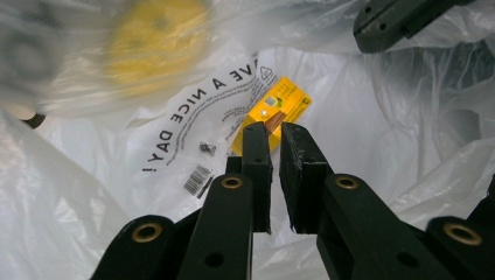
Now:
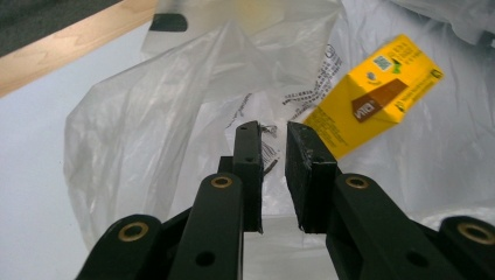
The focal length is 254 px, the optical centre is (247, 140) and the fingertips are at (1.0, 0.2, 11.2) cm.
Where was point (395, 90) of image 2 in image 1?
[278, 119]
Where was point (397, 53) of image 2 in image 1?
[279, 92]
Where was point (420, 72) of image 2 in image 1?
[295, 103]
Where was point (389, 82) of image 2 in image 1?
[274, 114]
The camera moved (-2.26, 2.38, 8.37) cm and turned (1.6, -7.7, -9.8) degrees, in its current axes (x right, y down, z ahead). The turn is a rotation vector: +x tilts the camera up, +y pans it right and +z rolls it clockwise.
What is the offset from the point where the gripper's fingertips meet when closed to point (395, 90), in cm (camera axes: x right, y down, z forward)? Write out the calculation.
Same point in image 1: (278, 119)
Lens distortion: small
Without the rotation = (278, 119) rotated by (-1.6, 7.7, 9.8) degrees = (316, 134)
Disparity in x = 316 - 395 = -79 px
Pixels from centre = 316 - 247 = 69 px
Depth = (focal length * move right - pixels from centre * move ahead) / disparity = (254 * (-2.26) - 69 * 8.37) / (-79) = (-574.04 - 577.53) / (-79) = -1151.57 / (-79) = 14.6 cm
Right of the camera = (x - centre x) * depth / focal length = (395 - 247) * 14.6 / 254 = 8.5 cm
Down from the camera = (y - centre y) * depth / focal length = (90 - 140) * 14.6 / 254 = -2.9 cm
From the fingertips = (right, down, depth) - fingertips = (8.5, -2.9, 14.6) - (1.0, 0.2, 11.2) = (7.5, -3.1, 3.4) cm
Would the fingertips close on that exact spot? no
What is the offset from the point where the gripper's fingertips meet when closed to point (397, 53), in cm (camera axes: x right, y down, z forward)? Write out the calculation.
Same point in image 1: (279, 92)
Lens distortion: small
Without the rotation = (279, 92) rotated by (-1.6, 7.7, 9.8) degrees = (321, 107)
Disparity in x = 321 - 397 = -76 px
Pixels from centre = 321 - 247 = 74 px
Depth = (focal length * move right - pixels from centre * move ahead) / disparity = (254 * (-2.26) - 74 * 8.37) / (-76) = (-574.04 - 619.38) / (-76) = -1193.42 / (-76) = 15.7 cm
Right of the camera = (x - centre x) * depth / focal length = (397 - 247) * 15.7 / 254 = 9.3 cm
Down from the camera = (y - centre y) * depth / focal length = (53 - 140) * 15.7 / 254 = -5.4 cm
From the fingertips = (right, down, depth) - fingertips = (9.3, -5.4, 15.7) - (1.0, 0.2, 11.2) = (8.3, -5.6, 4.5) cm
Would the fingertips close on that exact spot? no
